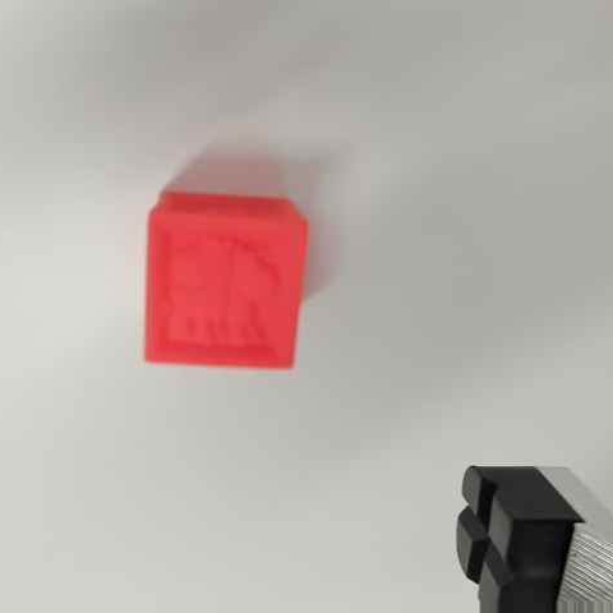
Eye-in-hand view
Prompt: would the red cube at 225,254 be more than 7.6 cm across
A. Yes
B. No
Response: B.

